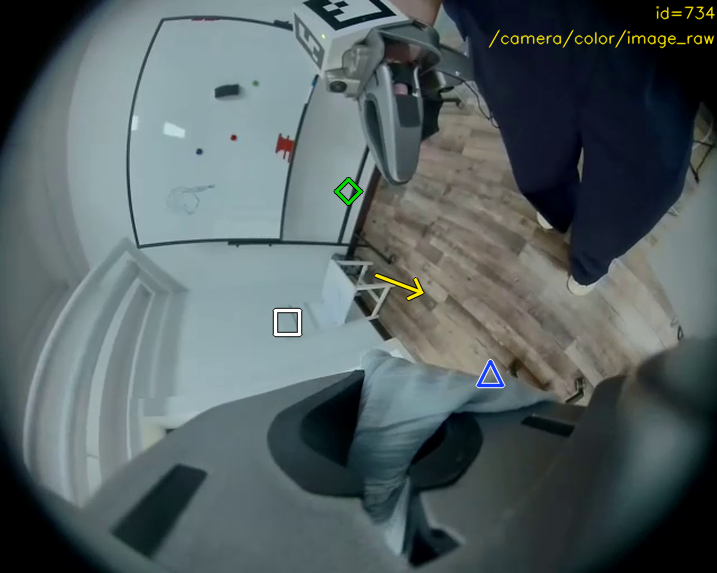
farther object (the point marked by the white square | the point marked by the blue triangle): the point marked by the white square
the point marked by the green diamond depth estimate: 127 centimetres
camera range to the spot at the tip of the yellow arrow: 116 centimetres
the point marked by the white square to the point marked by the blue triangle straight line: 138 centimetres
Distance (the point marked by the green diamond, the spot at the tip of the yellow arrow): 98 centimetres
